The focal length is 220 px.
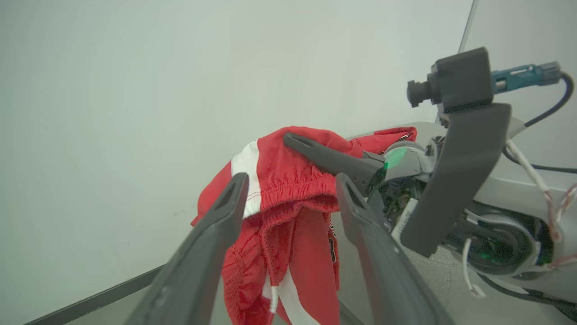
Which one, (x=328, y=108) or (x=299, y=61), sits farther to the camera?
(x=328, y=108)

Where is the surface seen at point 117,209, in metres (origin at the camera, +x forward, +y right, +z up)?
(0.502, -0.412, -0.090)

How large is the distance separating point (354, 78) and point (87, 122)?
2.812 feet

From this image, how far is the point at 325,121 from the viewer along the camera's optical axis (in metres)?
0.868

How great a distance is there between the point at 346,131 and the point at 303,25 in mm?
487

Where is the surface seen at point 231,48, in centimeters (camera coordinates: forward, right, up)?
(53.1, -14.5, 30.5)

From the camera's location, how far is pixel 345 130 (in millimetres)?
977

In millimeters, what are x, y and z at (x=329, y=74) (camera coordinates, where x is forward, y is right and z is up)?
(776, 138, 347)

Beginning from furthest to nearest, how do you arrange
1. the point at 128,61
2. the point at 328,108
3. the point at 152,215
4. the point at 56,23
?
the point at 328,108 > the point at 152,215 > the point at 128,61 > the point at 56,23

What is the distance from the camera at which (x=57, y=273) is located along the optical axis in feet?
1.514

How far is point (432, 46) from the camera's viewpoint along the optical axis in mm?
1157

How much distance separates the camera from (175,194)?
22.96 inches

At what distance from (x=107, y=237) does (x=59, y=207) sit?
4.94 inches

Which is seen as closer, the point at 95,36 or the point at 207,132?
the point at 95,36

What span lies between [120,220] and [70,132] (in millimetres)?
227

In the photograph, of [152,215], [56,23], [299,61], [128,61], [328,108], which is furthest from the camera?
[328,108]

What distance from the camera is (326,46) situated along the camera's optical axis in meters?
0.715

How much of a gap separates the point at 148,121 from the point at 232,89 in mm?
217

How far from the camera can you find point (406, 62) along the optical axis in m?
1.080

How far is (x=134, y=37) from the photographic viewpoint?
1.327 feet

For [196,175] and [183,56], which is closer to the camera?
[183,56]

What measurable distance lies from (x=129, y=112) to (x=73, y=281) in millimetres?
432

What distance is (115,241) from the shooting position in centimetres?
52.3
